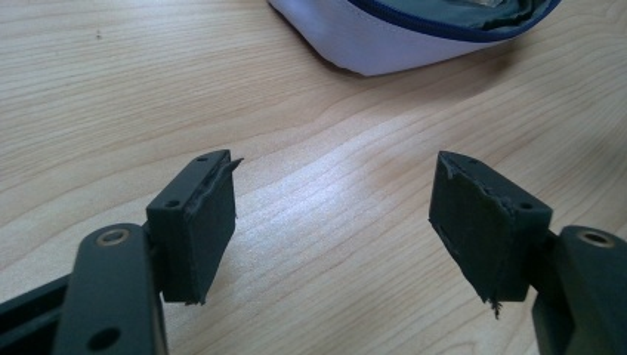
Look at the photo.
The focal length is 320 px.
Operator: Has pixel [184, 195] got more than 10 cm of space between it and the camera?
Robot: no
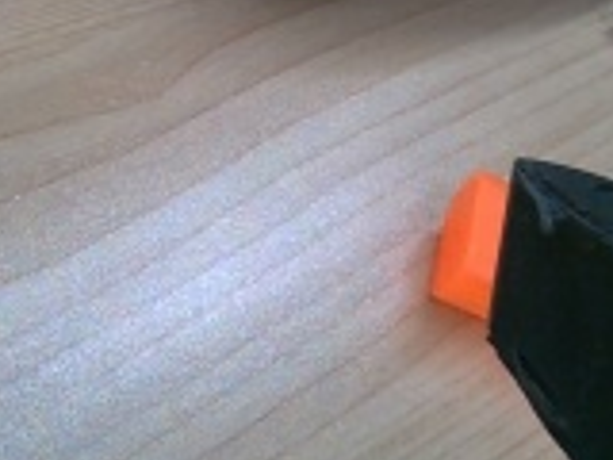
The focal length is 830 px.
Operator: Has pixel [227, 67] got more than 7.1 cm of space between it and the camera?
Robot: yes
